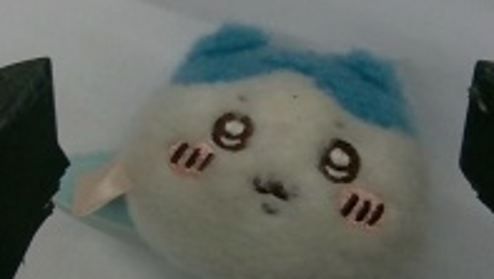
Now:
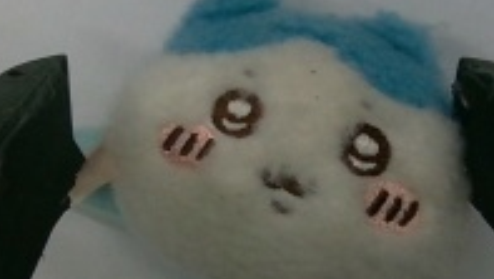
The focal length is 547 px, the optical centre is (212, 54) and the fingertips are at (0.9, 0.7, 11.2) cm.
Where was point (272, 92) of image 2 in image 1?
[262, 114]
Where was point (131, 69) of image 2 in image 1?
[142, 96]
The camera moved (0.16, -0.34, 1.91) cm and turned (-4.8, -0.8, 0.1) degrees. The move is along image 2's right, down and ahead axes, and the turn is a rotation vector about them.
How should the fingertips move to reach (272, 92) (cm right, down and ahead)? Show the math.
In image 1: (262, 114)
Lens distortion: small
Without the rotation = (262, 114) rotated by (4.8, 0.8, -0.1) degrees = (269, 68)
Disparity in y = 68 - 92 = -24 px
Pixels from centre = 68 - 54 = 14 px
Depth = (focal length * move down - pixels from centre * move ahead) / disparity = (547 * (-0.34) - 14 * 1.91) / (-24) = (-185.98 - 26.74) / (-24) = -212.72 / (-24) = 8.9 cm
Right of the camera = (x - centre x) * depth / focal length = (272 - 212) * 8.9 / 547 = 1.0 cm
Down from the camera = (y - centre y) * depth / focal length = (92 - 54) * 8.9 / 547 = 0.6 cm
Offset = (right, down, depth) - fingertips = (1.0, 0.6, 8.9) - (0.9, 0.7, 11.2) = (0.1, -0.1, -2.3) cm
Between the fingers? yes
